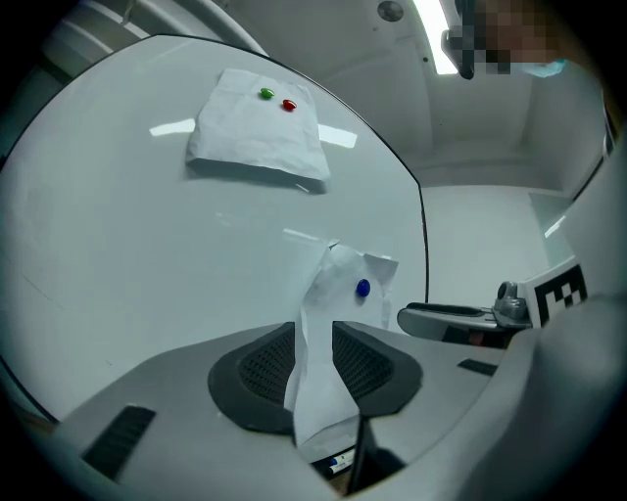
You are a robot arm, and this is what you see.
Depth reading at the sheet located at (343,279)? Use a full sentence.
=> The sheet located at (343,279) is at a depth of 218 millimetres.
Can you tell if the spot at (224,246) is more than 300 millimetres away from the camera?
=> no
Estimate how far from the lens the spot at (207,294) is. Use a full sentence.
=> The image puts the spot at (207,294) at a depth of 125 millimetres.
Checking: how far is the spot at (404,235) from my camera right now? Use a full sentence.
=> The camera sees the spot at (404,235) at a depth of 361 millimetres.
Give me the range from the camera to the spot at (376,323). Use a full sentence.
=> In camera coordinates, the spot at (376,323) has a depth of 242 millimetres.
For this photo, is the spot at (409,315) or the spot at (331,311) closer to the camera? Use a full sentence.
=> Comparing the spot at (409,315) with the spot at (331,311), the nearer to the camera is the spot at (409,315).
